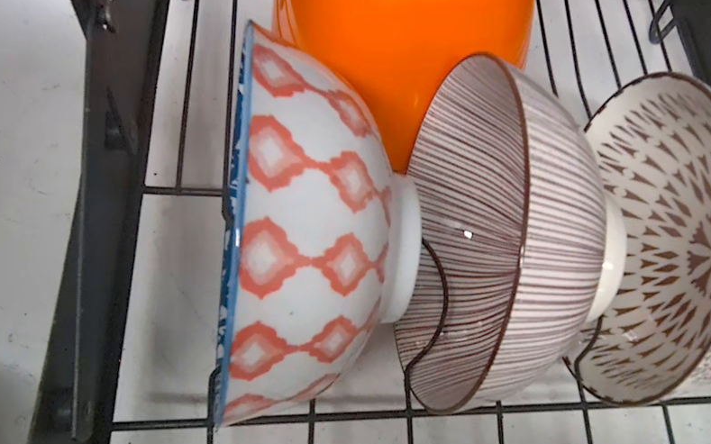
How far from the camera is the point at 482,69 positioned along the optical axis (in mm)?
213

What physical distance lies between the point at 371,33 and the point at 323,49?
0.073ft

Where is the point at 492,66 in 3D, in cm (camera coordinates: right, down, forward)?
(4.6, -4.7, 20.5)

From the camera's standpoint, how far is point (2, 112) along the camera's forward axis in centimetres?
30.4

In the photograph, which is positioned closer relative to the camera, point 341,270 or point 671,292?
point 341,270

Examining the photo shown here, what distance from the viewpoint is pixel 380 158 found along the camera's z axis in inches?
6.99

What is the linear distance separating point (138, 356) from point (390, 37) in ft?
0.488

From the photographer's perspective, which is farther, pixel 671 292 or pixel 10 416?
pixel 10 416

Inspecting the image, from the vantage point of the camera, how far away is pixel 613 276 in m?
0.193

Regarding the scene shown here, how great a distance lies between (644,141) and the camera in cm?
22.2

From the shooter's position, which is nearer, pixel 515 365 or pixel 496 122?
pixel 515 365

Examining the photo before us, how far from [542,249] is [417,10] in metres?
0.104

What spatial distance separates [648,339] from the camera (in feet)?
0.663

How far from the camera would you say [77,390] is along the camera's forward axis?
0.173m

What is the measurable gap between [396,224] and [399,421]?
9.0cm

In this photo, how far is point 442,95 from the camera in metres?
0.239

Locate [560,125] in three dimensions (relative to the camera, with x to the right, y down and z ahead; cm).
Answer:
(6.0, -2.5, 17.3)

